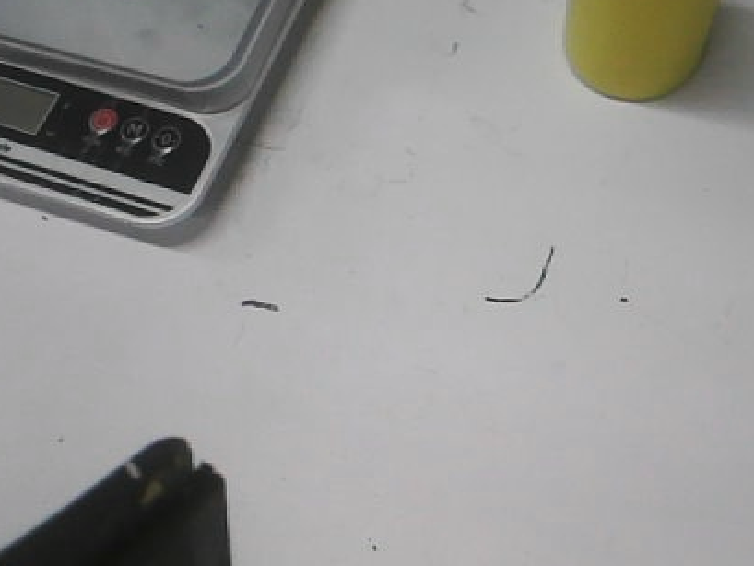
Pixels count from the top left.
Is the scale seen at x=94, y=76 positioned less than 0.8m from the arm's fingertips? Yes or no?
Answer:
yes
